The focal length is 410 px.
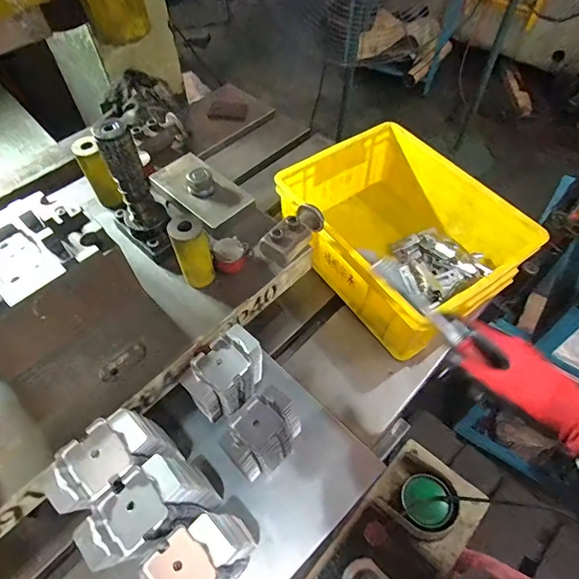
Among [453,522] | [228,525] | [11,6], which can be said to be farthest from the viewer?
[453,522]

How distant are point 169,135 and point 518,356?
59.7cm

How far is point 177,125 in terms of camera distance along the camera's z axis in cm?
68.8

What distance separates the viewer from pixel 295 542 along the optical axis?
487 mm

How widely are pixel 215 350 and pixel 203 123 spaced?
0.733 m

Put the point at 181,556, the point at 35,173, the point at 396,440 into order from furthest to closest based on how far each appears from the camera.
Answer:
the point at 35,173, the point at 396,440, the point at 181,556

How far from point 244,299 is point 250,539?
0.287m

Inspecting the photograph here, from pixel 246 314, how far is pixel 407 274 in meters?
0.253

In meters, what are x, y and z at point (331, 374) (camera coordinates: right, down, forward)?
(0.061, 0.124, 0.593)

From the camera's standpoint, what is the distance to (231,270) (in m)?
0.542

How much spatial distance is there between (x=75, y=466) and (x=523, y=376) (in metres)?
0.417

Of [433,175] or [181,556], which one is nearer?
[181,556]

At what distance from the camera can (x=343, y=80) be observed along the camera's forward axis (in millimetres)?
2156

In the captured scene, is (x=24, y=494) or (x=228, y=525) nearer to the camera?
(x=24, y=494)

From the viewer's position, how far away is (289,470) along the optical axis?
528mm

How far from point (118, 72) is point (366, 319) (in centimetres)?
73.0

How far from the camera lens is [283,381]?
0.593m

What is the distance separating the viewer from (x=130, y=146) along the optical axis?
460mm

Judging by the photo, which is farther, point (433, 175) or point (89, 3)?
point (433, 175)

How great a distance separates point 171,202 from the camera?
612 millimetres

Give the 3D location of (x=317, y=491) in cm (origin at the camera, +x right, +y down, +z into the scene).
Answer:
(3.5, 25.7, 51.9)

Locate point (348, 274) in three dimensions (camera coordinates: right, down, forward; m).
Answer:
(0.091, -0.023, 0.623)

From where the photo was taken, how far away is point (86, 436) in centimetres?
38.0
